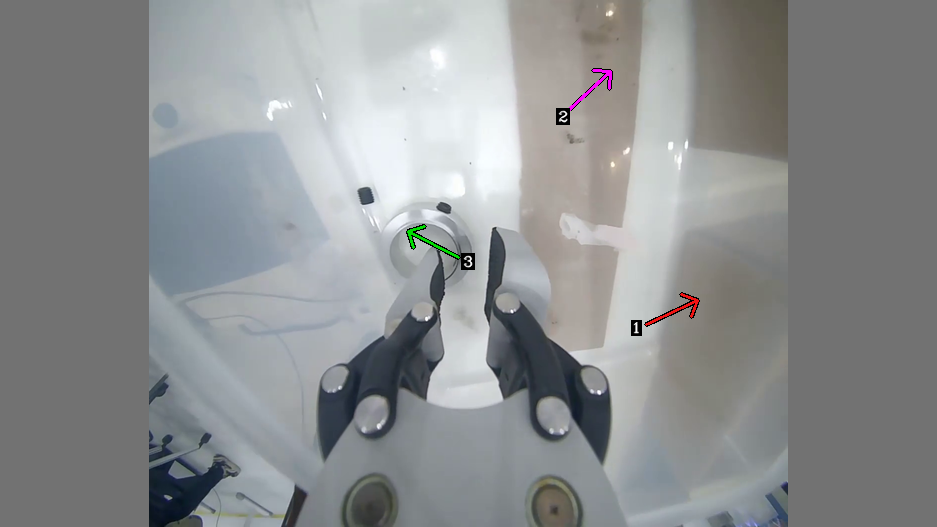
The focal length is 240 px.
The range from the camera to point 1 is 13 centimetres.
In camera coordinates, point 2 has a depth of 10 centimetres.
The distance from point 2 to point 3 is 12 centimetres.
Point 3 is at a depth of 14 centimetres.
